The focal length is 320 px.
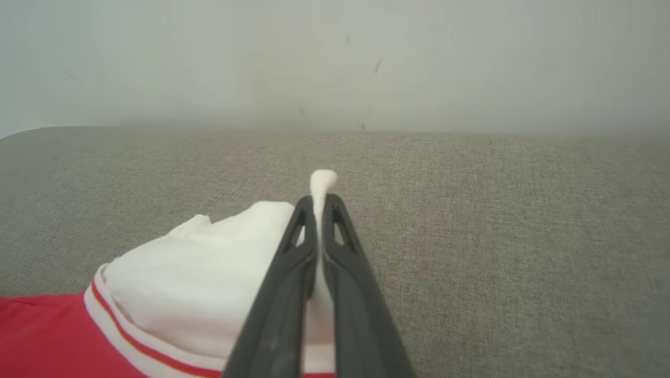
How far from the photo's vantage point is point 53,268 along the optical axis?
0.549ft

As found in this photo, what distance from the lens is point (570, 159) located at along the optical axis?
167 mm

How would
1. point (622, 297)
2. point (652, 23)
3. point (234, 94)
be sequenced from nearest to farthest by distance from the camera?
1. point (622, 297)
2. point (652, 23)
3. point (234, 94)

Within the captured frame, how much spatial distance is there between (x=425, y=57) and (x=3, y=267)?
38.9 cm

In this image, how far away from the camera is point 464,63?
345 millimetres

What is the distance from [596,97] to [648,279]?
0.28 m

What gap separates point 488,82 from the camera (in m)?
0.35

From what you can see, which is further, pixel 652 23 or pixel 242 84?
pixel 242 84

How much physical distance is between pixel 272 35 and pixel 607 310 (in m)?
0.40

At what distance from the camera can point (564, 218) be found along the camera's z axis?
0.467 feet

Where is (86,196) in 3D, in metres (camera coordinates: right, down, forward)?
(-0.168, 0.005, 0.210)

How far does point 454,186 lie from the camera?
0.17 m

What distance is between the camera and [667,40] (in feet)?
0.89

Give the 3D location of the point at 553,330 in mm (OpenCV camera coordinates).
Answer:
(77, 50, 111)

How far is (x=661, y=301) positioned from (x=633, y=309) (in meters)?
0.01

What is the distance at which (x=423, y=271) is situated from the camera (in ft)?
0.45

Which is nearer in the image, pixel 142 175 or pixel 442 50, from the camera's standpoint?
pixel 142 175
